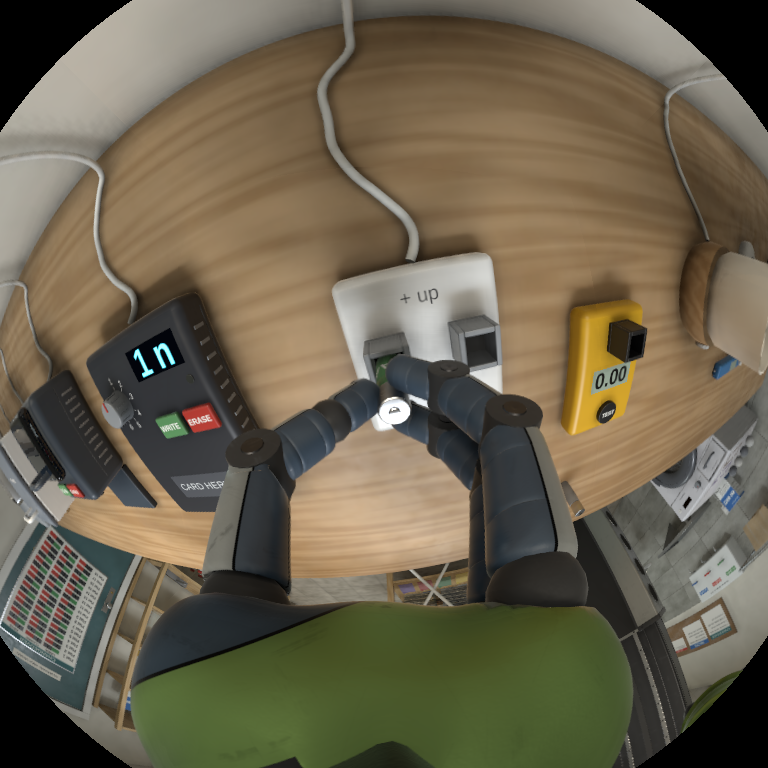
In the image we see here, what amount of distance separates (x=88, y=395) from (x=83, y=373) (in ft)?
0.10

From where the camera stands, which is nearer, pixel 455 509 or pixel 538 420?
pixel 538 420

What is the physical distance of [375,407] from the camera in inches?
4.62

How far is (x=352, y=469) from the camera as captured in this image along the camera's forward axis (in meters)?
0.25

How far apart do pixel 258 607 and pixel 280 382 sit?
7.24 inches

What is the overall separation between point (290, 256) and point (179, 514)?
1.258 feet

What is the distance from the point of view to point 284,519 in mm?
64

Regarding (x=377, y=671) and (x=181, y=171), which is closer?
(x=377, y=671)

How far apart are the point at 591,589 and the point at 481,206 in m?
0.88

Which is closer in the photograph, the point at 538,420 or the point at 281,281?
the point at 538,420

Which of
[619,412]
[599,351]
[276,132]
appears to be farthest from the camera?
[619,412]

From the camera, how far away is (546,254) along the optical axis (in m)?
0.16

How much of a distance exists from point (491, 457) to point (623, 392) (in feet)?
0.78

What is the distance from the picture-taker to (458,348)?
0.15 metres

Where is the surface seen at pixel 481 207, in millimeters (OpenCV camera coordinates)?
(64, -115, 147)

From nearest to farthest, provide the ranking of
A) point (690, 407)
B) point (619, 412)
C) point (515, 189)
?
point (515, 189) → point (619, 412) → point (690, 407)

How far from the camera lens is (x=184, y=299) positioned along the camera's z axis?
14.3 cm

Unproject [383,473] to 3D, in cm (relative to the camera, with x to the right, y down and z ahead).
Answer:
(0.0, 8.4, 25.0)

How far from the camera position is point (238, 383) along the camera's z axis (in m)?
0.20

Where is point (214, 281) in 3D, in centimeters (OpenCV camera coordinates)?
(-12.0, -7.3, 16.2)

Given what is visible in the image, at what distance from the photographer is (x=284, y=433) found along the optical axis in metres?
0.09

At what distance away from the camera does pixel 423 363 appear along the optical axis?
10.7 cm
